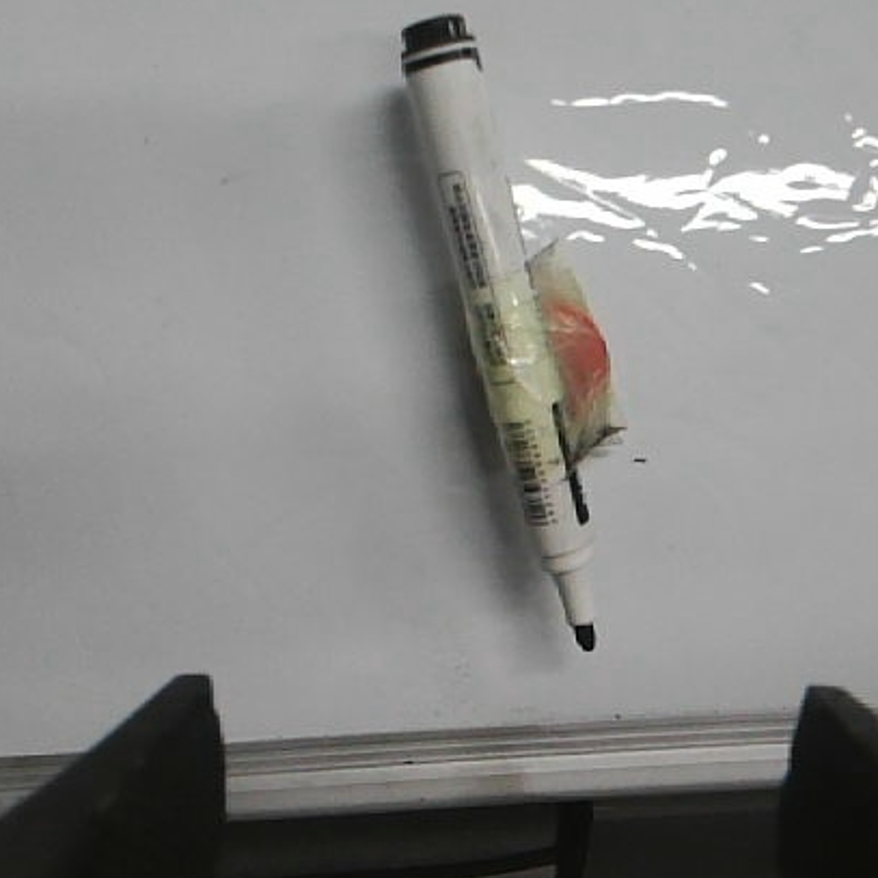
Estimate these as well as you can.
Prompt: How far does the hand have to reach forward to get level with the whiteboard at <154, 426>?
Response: 0.131 metres

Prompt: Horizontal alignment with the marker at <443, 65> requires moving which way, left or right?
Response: Left

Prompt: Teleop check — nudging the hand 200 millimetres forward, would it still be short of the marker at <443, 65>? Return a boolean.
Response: False

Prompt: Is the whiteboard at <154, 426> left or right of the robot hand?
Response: Left

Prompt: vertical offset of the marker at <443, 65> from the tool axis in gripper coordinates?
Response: Up: 0.070 metres

